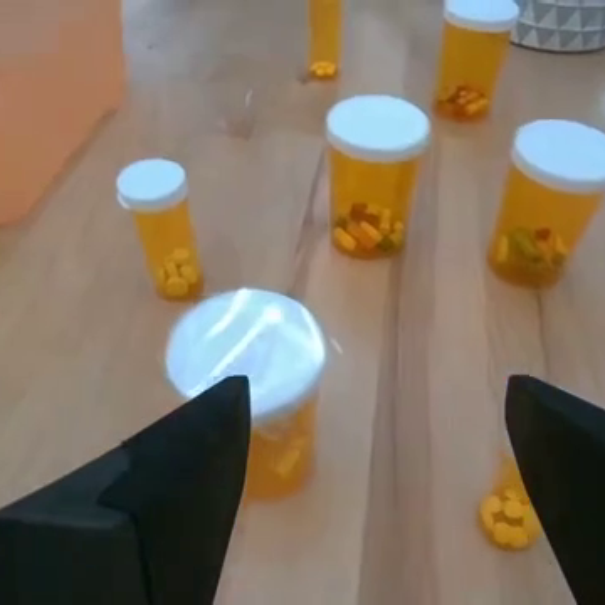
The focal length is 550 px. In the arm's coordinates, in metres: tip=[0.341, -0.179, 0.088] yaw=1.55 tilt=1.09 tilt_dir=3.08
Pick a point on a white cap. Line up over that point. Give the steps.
White cap: pixel (247, 335)
Where the gripper would land: (344, 556)
Gap right in the picture ≈ -0.033 m
Gap up in the picture ≈ 0.039 m
Picture right, in the arm's axes = (cos(yaw), sin(yaw)) = (cos(1.55), sin(1.55)) = (0.021, 1.000)
Picture up, in the arm's axes = (-sin(yaw), cos(yaw)) = (-1.000, 0.021)
Move = gap right × picture right + gap up × picture up = -0.033 × (0.021, 1.000) + 0.039 × (-1.000, 0.021) = (-0.040, -0.032) m
Target = tip + move = (0.341, -0.179) + (-0.040, -0.032) = (0.301, -0.211) m
Length of the move = √((-0.040)² + (-0.032)²) = 0.051 m
Lined up already (within 0.02 m)? 0.051 ≥ 0.02, so no
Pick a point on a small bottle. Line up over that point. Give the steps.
Small bottle: pixel (378, 125)
Where the gripper would land: (344, 556)
Gap right in the picture ≈ 0.011 m
Gap up in the picture ≈ 0.154 m
Picture right, in the arm's axes = (cos(yaw), sin(yaw)) = (cos(1.55), sin(1.55)) = (0.021, 1.000)
Picture up, in the arm's axes = (-sin(yaw), cos(yaw)) = (-1.000, 0.021)
Move = gap right × picture right + gap up × picture up = 0.011 × (0.021, 1.000) + 0.154 × (-1.000, 0.021) = (-0.154, 0.014) m
Target = tip + move = (0.341, -0.179) + (-0.154, 0.014) = (0.187, -0.165) m
Length of the move = √((-0.154)² + 0.014²) = 0.155 m
Lined up already (within 0.02 m)? 0.155 ≥ 0.02, so no
